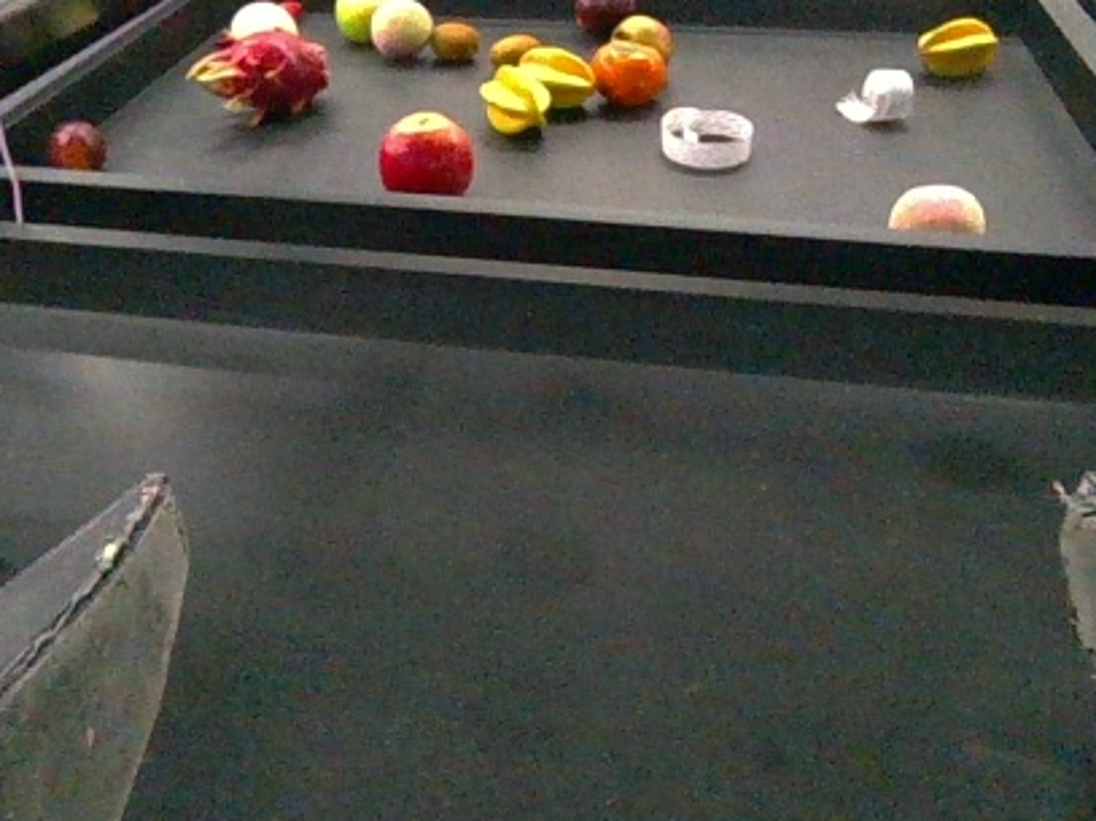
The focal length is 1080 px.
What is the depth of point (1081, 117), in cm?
117.3
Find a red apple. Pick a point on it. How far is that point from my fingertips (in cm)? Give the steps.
Where the fingertips would meet: at (597, 501), depth ≈ 10.0 cm
Red apple: at (424, 152), depth ≈ 103.1 cm
Ahead = object depth − fingertip depth = 103.1 − 10.0 = 93.1 cm
Right of the fingertips ≈ -9.3 cm
Down from the fingertips ≈ -12.7 cm
Straight-line distance = √(ahead² + right² + down²) = √(93.1² + (-9.3)² + (-12.7)²) = 94.4 cm
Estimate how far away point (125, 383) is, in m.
0.82
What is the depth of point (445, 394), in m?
0.81
